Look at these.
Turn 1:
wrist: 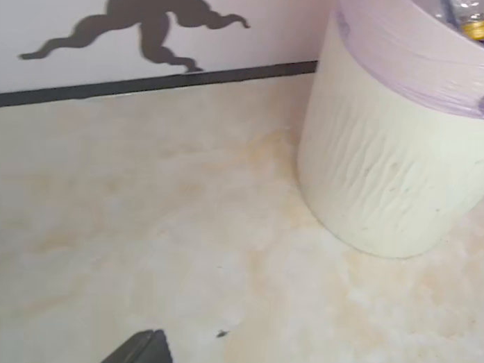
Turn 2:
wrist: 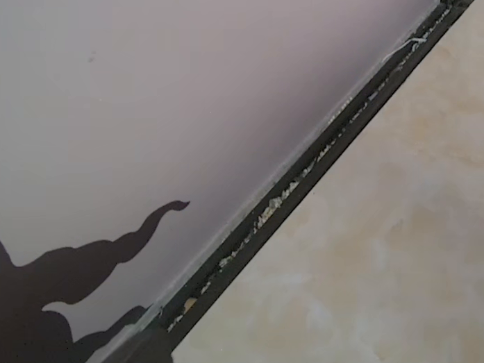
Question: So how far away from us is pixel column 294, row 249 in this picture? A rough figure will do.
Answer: 37 cm

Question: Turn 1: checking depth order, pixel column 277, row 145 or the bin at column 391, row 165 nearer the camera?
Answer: The bin at column 391, row 165

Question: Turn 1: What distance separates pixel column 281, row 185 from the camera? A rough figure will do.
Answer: 57 cm

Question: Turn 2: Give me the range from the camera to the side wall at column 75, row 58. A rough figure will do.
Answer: 29 cm

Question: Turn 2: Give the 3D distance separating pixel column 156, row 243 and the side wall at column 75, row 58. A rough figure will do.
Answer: 17 cm

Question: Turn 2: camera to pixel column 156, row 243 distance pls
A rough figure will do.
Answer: 42 cm

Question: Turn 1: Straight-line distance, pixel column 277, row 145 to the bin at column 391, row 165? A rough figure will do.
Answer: 20 cm

